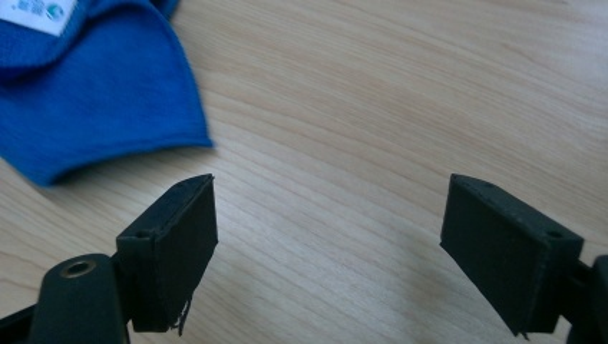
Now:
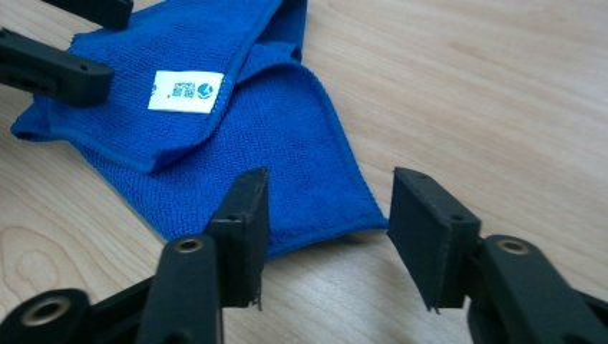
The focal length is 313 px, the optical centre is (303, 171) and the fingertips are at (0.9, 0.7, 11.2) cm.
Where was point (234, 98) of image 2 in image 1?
[86, 31]
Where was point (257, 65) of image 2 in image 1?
[111, 1]
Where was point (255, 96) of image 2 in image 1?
[108, 33]
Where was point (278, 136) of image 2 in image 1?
[128, 72]
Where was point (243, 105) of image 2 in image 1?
[95, 40]
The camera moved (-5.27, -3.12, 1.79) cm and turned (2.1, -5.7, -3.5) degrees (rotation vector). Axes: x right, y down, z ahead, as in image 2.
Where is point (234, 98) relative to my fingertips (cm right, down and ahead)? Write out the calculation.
Same point in image 1: (86, 31)
Lens distortion: small
With the camera's turn undone = (86, 31) rotated by (-2.1, 5.7, 3.5) degrees = (140, 41)
Disparity in x = 140 − 234 = -94 px
Pixels from centre = 140 − 303 = -163 px
Depth = (focal length × move right − pixels from centre × move ahead) / disparity = (313 × (-5.27) − (-163) × 1.79) / (-94) = (-1649.51 − (-291.77)) / (-94) = -1357.74 / (-94) = 14.4 cm
Right of the camera = (x − centre x) × depth / focal length = (234 − 303) × 14.4 / 313 = -3.2 cm
Down from the camera = (y − centre y) × depth / focal length = (98 − 171) × 14.4 / 313 = -3.4 cm
Offset = (right, down, depth) − fingertips = (-3.2, -3.4, 14.4) − (0.9, 0.7, 11.2) = (-4.1, -4.1, 3.2) cm
Is that point where the fingertips would close? no
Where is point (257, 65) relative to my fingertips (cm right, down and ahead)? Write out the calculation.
Same point in image 1: (111, 1)
Lens distortion: small
With the camera's turn undone = (111, 1) rotated by (-2.1, 5.7, 3.5) degrees = (164, 14)
Disparity in x = 164 − 257 = -93 px
Pixels from centre = 164 − 303 = -139 px
Depth = (focal length × move right − pixels from centre × move ahead) / disparity = (313 × (-5.27) − (-139) × 1.79) / (-93) = (-1649.51 − (-248.81)) / (-93) = -1400.7 / (-93) = 15.1 cm
Right of the camera = (x − centre x) × depth / focal length = (257 − 303) × 15.1 / 313 = -2.2 cm
Down from the camera = (y − centre y) × depth / focal length = (65 − 171) × 15.1 / 313 = -5.1 cm
Offset = (right, down, depth) − fingertips = (-2.2, -5.1, 15.1) − (0.9, 0.7, 11.2) = (-3.1, -5.8, 3.9) cm
Is that point where the fingertips would close? no
